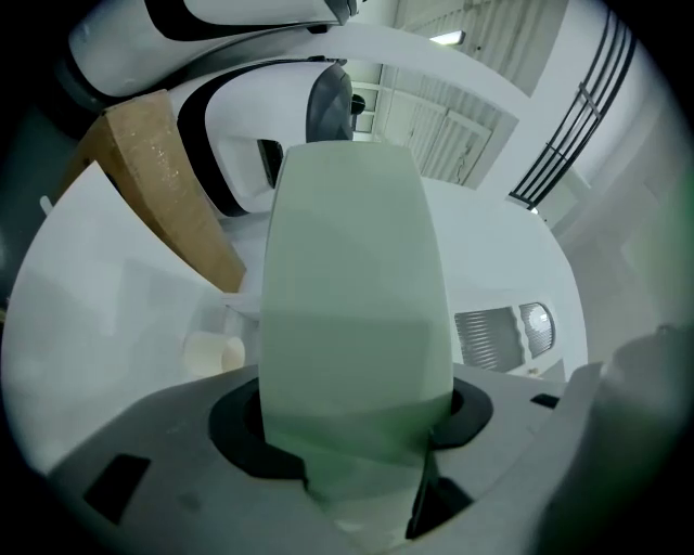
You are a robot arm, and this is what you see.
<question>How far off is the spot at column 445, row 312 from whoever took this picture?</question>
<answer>~7.3 centimetres</answer>
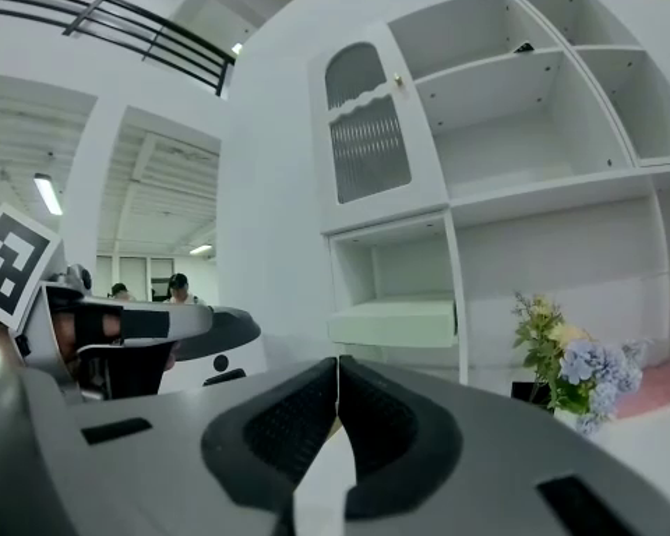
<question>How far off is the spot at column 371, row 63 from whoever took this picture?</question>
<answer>~41.2 centimetres</answer>
